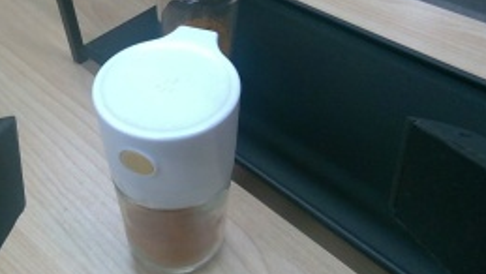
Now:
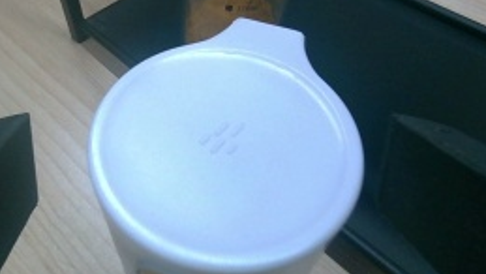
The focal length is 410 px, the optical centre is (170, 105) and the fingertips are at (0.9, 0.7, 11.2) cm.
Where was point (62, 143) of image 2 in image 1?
[68, 137]
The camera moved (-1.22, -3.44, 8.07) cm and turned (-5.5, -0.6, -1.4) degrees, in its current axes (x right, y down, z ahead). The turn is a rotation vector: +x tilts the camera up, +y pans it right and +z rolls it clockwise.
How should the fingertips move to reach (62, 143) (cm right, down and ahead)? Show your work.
In image 1: (68, 137)
Lens distortion: small
Corrected for the turn = (68, 137) rotated by (5.5, 0.6, 1.4) degrees = (73, 95)
Disparity in y = 95 - 143 = -48 px
Pixels from centre = 95 - 105 = -10 px
Depth = (focal length * move down - pixels from centre * move ahead) / disparity = (410 * (-3.44) - (-10) * 8.07) / (-48) = (-1410.4 - (-80.7)) / (-48) = -1329.7 / (-48) = 27.7 cm
Right of the camera = (x - centre x) * depth / focal length = (62 - 170) * 27.7 / 410 = -7.3 cm
Down from the camera = (y - centre y) * depth / focal length = (143 - 105) * 27.7 / 410 = 2.6 cm
Offset = (right, down, depth) - fingertips = (-7.3, 2.6, 27.7) - (0.9, 0.7, 11.2) = (-8.2, 1.9, 16.5) cm
Between the fingers? no
